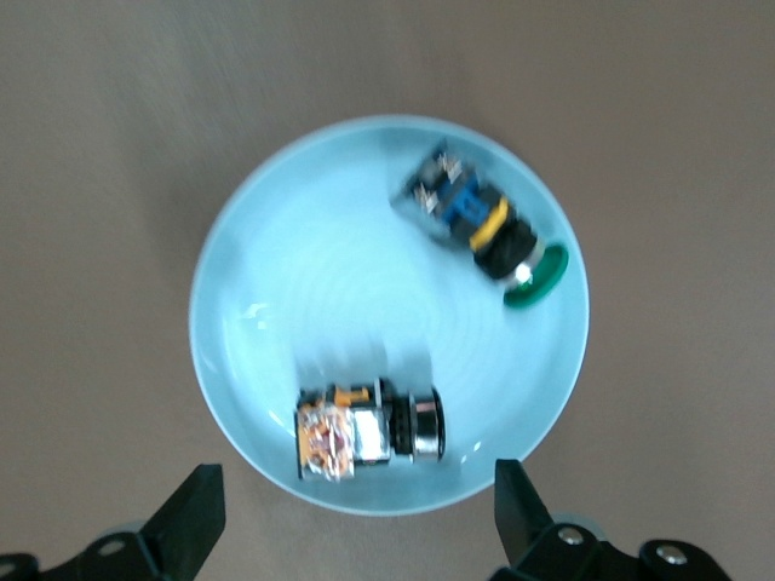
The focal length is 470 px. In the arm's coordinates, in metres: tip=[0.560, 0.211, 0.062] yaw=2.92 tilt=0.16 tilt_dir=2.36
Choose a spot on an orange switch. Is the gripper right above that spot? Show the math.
Orange switch: pixel (363, 431)
Spot straight below the gripper: (355, 419)
Gap right in the picture ~ 0.004 m
Gap up in the picture ~ -0.005 m
Picture right, in the arm's axes = (cos(yaw), sin(yaw)) = (cos(2.92), sin(2.92)) = (-0.976, 0.220)
Picture up, in the arm's axes = (-sin(yaw), cos(yaw)) = (-0.220, -0.976)
Move = gap right * picture right + gap up * picture up = 0.004 * (-0.976, 0.220) + (-0.005) * (-0.220, -0.976) = (-0.003, 0.006) m
New position = tip + move = (0.560, 0.211) + (-0.003, 0.006) = (0.557, 0.217) m
Distance to move = sqrt((-0.003)**2 + 0.006**2) = 0.007 m
Lined up (within 0.02 m)? 0.007 < 0.02, so yes
